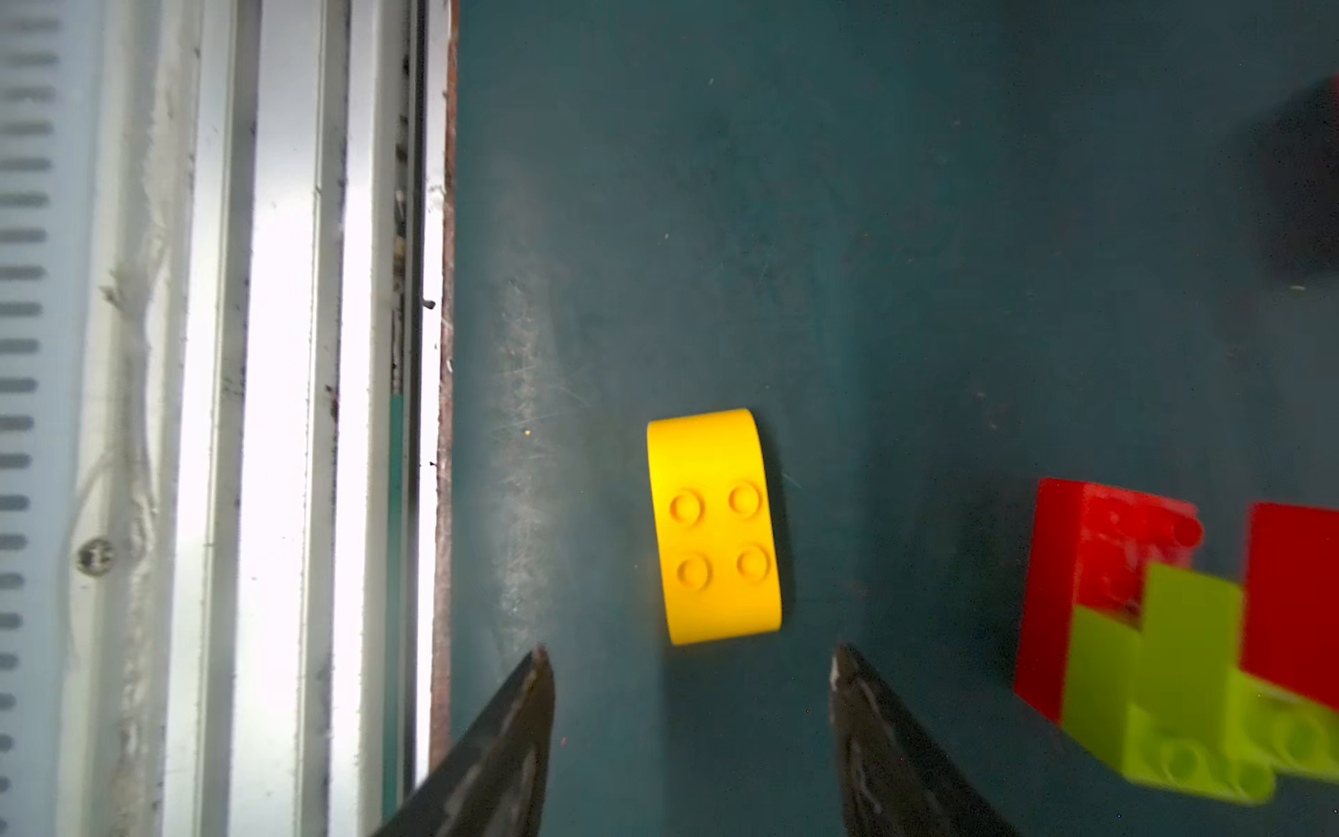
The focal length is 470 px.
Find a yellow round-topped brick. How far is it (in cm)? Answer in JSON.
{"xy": [715, 526], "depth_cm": 13.2}
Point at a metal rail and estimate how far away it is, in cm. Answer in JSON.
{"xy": [289, 434], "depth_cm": 15.2}
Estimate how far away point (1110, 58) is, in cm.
16.7
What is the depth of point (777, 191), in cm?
16.2
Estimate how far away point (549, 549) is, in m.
0.153
